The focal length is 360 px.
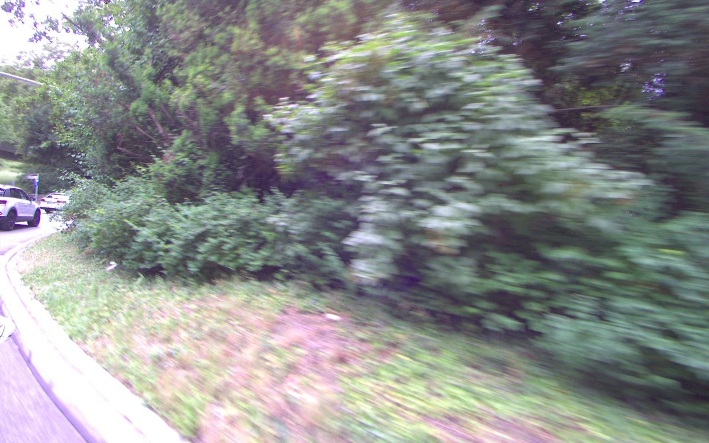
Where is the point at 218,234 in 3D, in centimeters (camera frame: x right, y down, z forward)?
(-161, 3, 426)

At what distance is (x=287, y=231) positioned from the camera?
3816 millimetres

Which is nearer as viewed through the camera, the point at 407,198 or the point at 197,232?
the point at 407,198

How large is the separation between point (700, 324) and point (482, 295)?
1.17 metres

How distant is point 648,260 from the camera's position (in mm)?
2245

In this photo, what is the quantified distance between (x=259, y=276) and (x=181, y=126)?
9.31 feet

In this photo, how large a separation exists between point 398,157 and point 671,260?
5.88 ft

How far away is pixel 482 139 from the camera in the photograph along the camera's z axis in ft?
8.18

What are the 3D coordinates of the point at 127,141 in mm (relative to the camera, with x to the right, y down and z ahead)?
(-3601, -1371, 5748)

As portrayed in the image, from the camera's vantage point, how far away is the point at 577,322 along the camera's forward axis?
3546mm

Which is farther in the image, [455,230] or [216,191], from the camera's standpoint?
[216,191]

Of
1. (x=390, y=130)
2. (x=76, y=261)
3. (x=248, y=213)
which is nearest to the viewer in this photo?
(x=390, y=130)

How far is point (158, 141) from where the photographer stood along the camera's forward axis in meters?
5.67

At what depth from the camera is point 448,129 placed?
8.60 feet

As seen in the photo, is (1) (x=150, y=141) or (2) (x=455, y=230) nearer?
(2) (x=455, y=230)

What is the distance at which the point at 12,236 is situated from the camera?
12.1 meters

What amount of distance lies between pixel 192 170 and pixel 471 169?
4.04 m

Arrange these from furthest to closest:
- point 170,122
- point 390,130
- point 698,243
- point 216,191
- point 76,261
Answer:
1. point 76,261
2. point 170,122
3. point 216,191
4. point 390,130
5. point 698,243

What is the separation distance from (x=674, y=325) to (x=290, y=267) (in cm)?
316

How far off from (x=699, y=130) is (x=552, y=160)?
2.56 ft

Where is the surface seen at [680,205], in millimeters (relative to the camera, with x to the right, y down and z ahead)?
(4202, -326, 4716)

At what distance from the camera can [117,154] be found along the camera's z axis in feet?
21.4

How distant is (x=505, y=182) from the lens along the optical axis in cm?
247
